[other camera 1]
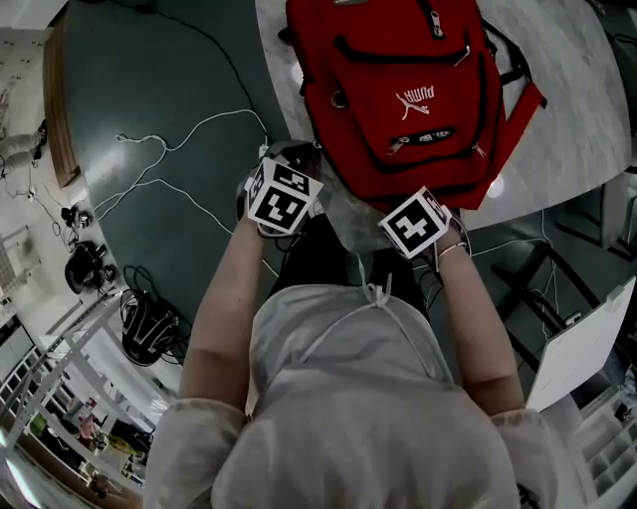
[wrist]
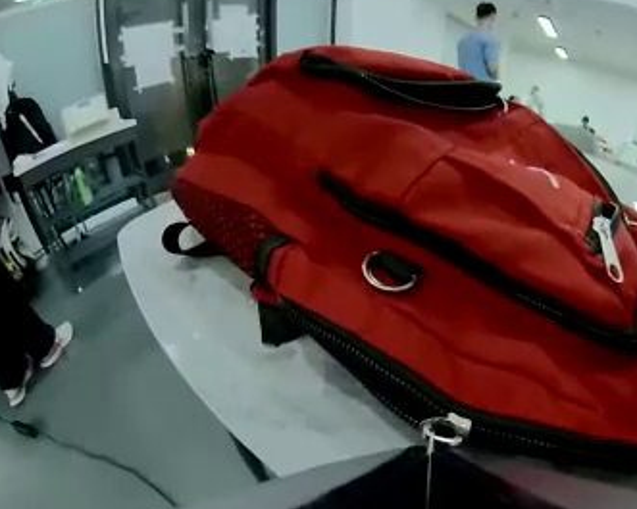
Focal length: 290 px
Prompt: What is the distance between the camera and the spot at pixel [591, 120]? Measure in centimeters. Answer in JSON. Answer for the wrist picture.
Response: {"result_cm": 394.9}

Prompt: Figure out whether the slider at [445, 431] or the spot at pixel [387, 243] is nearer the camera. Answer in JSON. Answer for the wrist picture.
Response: {"result": "slider at [445, 431]"}

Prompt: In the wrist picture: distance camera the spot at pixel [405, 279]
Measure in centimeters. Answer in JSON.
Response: {"result_cm": 14.8}

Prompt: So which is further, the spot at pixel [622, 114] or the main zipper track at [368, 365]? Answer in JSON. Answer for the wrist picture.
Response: {"result": "spot at pixel [622, 114]"}

